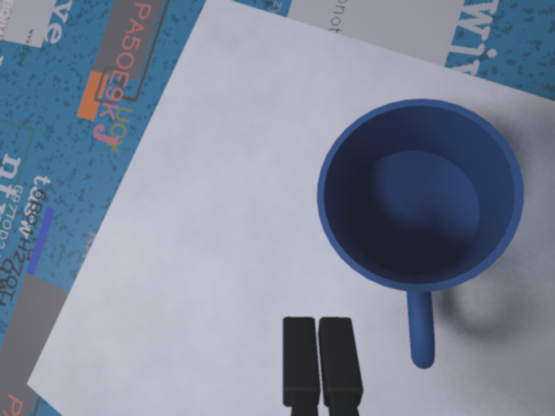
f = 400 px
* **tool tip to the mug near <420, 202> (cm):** 14.7
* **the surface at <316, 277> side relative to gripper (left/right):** right
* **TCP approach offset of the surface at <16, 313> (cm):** 13.5
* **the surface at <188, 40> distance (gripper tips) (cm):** 25.8
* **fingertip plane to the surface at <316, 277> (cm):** 10.5
